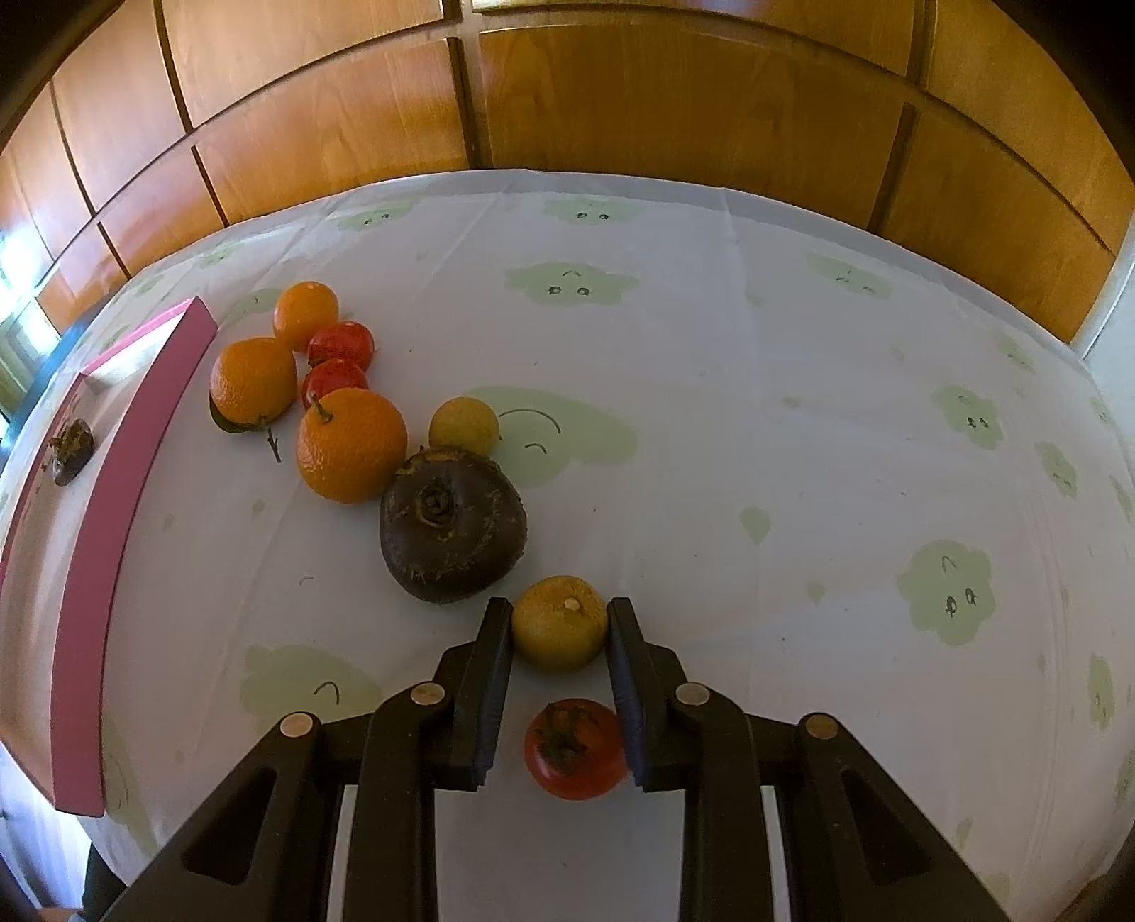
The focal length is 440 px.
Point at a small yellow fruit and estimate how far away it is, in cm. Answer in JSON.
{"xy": [561, 628], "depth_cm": 10.7}
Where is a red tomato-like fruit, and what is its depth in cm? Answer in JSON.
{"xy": [573, 749], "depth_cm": 9.1}
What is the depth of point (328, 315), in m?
0.179
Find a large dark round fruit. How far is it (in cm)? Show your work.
Location: (455, 525)
Edge pixels: (382, 555), (514, 489)
Apparent size = √((514 − 382)² + (555 − 489)²) = 148 px
Real size ≈ 4.2 cm
Distance from the camera = focal length × real size / apparent size = 440 × 4.2 / 148 = 12.5 cm
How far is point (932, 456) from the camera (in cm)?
14.8
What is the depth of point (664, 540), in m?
0.135
